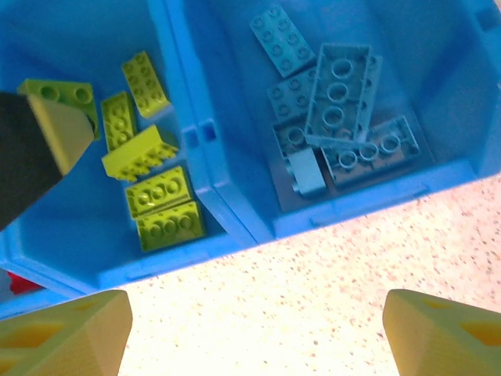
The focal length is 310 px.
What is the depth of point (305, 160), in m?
0.24
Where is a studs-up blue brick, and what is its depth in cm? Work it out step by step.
Position in the image: (279, 37)
Edge pixels: (265, 51), (296, 30)
Apparent span = sqrt((296 - 265)^2 + (51 - 30)^2) = 37 px
True span: about 3.2 cm
Distance from the camera = focal length * true span / apparent span = 310 * 3.2 / 37 = 26.8 cm
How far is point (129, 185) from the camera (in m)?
0.31
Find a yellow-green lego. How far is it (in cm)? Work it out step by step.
Position in the image: (150, 98)
Edge pixels: (131, 91), (157, 79)
Apparent span = sqrt((157 - 131)^2 + (91 - 79)^2) = 29 px
True span: about 3.0 cm
Distance from the camera = focal length * true span / apparent span = 310 * 3.0 / 29 = 32.1 cm
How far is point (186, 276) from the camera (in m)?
0.29
